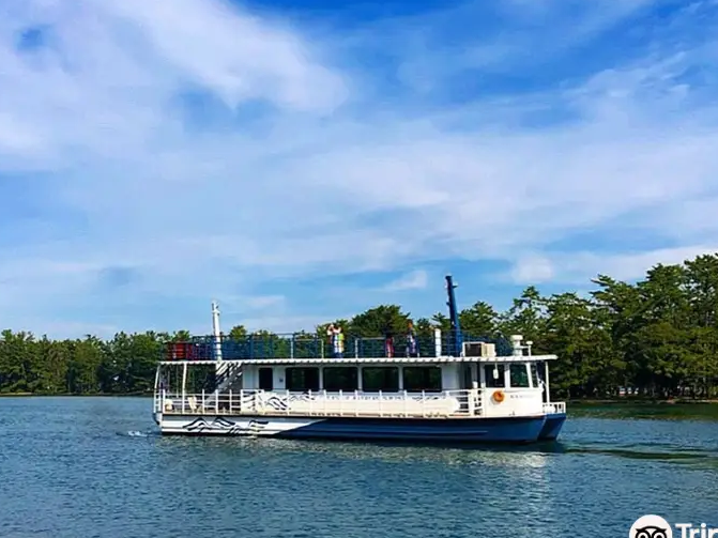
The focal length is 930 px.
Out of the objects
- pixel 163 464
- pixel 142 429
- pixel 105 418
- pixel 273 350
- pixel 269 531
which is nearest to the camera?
pixel 269 531

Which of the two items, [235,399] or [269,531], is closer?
[269,531]

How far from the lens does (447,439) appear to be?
36917 millimetres

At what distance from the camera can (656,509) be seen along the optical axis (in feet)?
76.9

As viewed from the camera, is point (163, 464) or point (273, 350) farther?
point (273, 350)

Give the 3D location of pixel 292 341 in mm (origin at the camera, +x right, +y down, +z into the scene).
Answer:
(-3019, 3325, 42389)

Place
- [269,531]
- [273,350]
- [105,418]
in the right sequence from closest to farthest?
[269,531]
[273,350]
[105,418]

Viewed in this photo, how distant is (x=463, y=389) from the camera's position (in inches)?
1484

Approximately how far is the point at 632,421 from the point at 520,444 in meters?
21.6

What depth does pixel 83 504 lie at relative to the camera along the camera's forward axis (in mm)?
26206

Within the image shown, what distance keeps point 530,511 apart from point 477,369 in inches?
550

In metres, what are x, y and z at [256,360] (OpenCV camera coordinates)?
(-4.59, 4.13, 41.69)

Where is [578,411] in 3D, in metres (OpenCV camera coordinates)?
(16.10, 10.46, 67.59)

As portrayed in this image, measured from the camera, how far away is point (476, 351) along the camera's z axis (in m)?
37.7

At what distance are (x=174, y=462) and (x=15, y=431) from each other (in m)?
27.6

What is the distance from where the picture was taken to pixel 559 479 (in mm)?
28561

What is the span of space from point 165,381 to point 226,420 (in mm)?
4656

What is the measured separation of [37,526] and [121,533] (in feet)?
8.06

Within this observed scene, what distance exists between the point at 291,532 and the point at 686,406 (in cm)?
5928

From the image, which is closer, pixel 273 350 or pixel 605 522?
pixel 605 522

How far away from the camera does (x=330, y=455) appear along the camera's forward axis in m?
35.3

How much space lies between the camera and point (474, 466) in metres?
31.4

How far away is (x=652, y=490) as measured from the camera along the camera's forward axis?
86.6 ft
